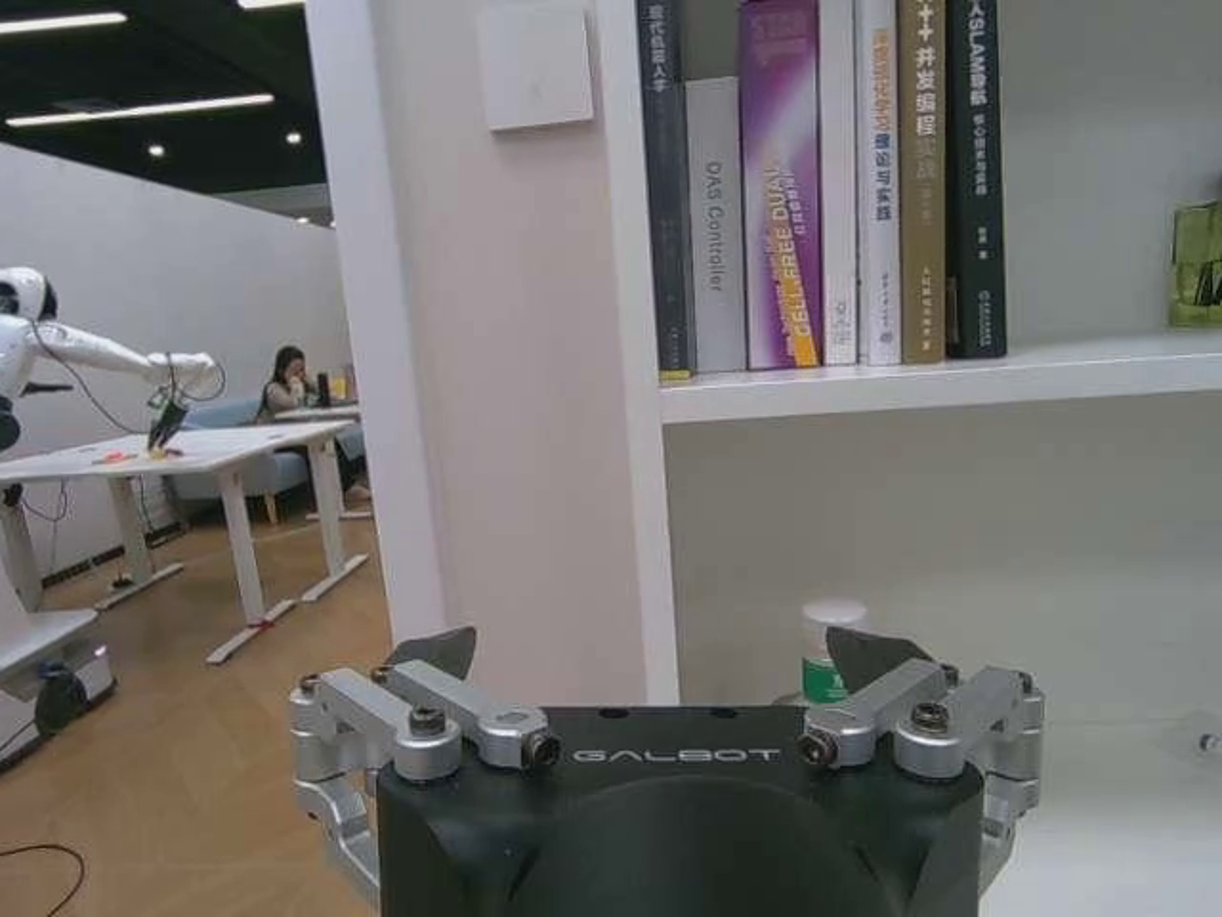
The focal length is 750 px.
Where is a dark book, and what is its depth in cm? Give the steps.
Location: (978, 209)
Opposite edges: (949, 179), (1001, 179)
Apparent size = 1001 - 949 = 52 px
Actual size ≈ 2.7 cm
Distance from the camera = focal length * actual size / apparent size = 750 * 2.7 / 52 = 38.9 cm
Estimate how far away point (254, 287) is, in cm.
511.9
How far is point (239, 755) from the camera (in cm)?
210.0
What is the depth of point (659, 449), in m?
0.392
